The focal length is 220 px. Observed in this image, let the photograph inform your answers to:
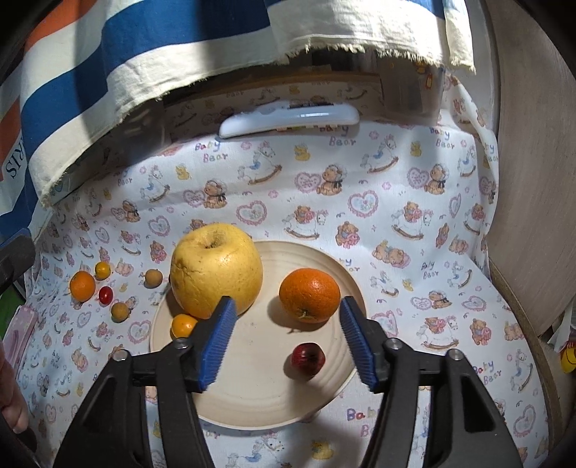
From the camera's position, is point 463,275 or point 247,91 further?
point 247,91

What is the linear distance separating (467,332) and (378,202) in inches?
7.10

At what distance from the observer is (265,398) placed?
0.137 m

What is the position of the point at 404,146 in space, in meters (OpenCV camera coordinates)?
(0.129, -0.107, 0.203)

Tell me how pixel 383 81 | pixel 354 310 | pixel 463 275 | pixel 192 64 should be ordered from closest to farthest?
pixel 354 310
pixel 192 64
pixel 383 81
pixel 463 275

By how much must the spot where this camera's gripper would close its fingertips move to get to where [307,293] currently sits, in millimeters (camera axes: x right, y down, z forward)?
(14, 2, 34)

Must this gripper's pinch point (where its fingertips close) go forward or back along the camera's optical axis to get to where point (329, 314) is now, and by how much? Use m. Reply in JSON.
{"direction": "forward", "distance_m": 0.038}

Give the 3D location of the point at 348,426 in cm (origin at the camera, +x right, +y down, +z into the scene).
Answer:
(4.4, 13.2, 11.4)

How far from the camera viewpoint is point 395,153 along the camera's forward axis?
21.0 cm

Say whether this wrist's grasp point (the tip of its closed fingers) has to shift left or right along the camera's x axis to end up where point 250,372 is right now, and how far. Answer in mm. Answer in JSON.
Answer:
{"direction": "left", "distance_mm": 32}

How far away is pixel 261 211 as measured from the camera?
256mm

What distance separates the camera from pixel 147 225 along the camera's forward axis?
26.2 centimetres

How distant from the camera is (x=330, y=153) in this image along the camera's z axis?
0.211m

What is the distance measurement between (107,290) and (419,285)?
42.1 cm

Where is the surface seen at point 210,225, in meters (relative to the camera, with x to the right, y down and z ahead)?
(-0.073, -0.017, 0.200)

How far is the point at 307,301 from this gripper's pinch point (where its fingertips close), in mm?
37

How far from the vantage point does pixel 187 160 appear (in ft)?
0.696

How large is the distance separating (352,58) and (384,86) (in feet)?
0.721

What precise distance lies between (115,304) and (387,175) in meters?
0.361

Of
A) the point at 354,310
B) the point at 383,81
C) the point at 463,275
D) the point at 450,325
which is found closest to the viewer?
the point at 354,310

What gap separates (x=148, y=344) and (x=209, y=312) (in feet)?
0.317

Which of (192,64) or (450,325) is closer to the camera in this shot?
(192,64)

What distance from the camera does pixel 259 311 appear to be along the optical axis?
20.2 cm

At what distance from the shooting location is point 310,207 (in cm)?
25.3

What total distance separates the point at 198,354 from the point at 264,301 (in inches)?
5.65

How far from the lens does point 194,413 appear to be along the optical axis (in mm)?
43
